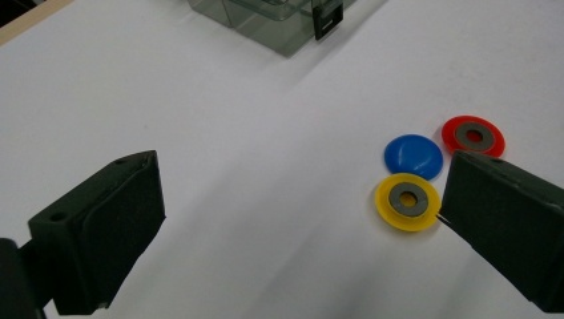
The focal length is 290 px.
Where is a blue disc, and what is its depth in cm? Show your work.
Location: (411, 153)
Endpoints: (385, 150), (442, 161)
Size in pixels = sqrt((442 - 385)^2 + (161 - 150)^2) = 58 px
Actual size ≈ 2.9 cm
Distance = focal length * actual size / size in pixels = 290 * 2.9 / 58 = 14.5 cm
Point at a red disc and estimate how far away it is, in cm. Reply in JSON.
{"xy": [471, 134], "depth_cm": 14.8}
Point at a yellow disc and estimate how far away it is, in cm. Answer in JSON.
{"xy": [419, 205], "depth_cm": 13.4}
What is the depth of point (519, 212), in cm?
6.7
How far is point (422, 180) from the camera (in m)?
0.14
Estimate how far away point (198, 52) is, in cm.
23.3
